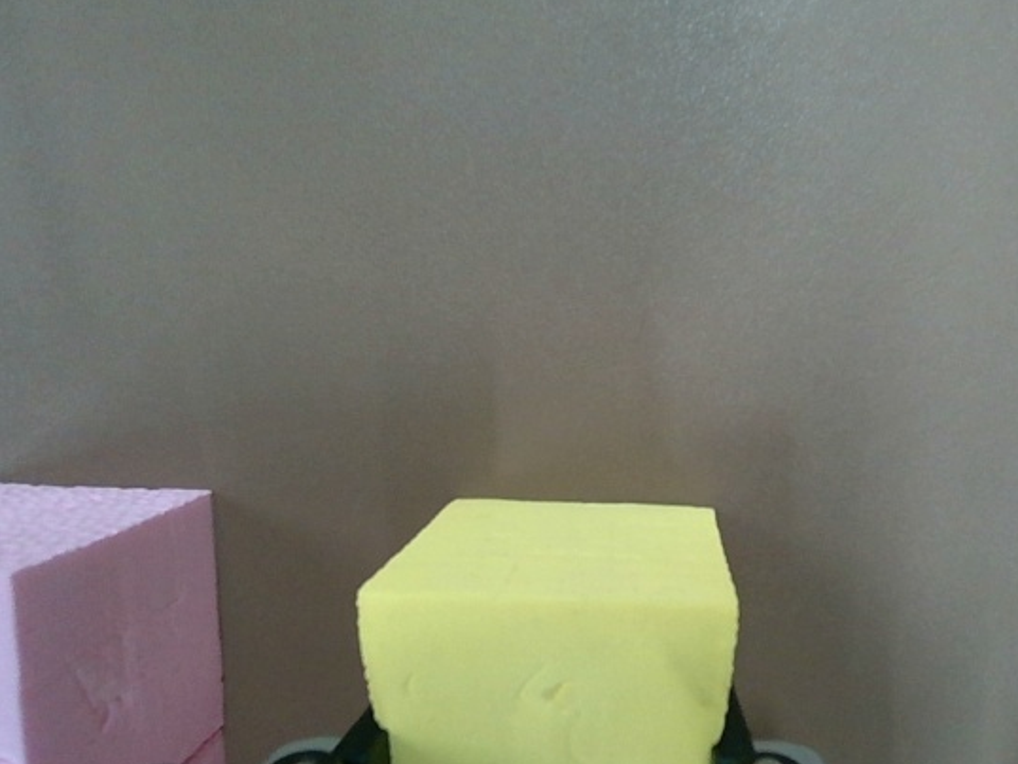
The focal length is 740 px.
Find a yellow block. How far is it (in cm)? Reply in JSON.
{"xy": [549, 642], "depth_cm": 11.8}
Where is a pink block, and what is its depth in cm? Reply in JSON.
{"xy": [106, 613], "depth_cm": 14.5}
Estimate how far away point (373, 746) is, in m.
0.12
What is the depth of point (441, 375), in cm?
17.1
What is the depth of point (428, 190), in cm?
16.4
